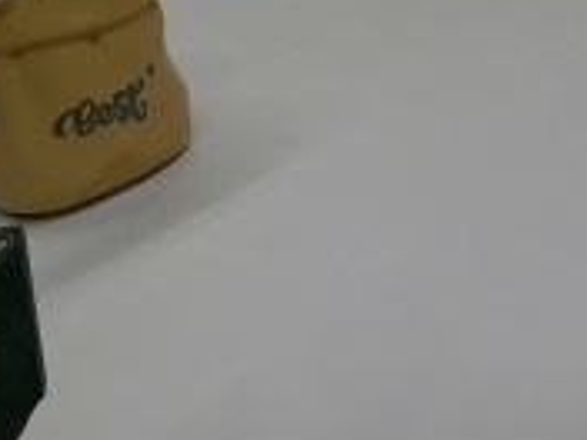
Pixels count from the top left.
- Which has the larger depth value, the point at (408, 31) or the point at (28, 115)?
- The point at (408, 31), I'd say.
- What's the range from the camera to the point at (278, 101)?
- The depth is 30 cm.
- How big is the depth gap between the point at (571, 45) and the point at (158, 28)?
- Approximately 7 cm.
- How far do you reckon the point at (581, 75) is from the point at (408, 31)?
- 9 cm
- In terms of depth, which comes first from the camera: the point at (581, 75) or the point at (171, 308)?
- That would be the point at (171, 308).
